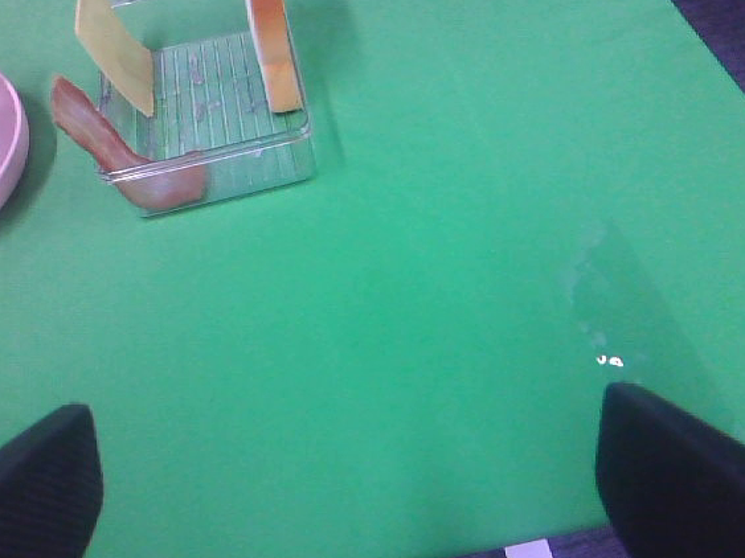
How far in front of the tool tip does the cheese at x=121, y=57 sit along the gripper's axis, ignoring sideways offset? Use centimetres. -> 39.6 cm forward.
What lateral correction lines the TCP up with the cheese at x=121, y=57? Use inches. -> 5.7 in to the left or so.
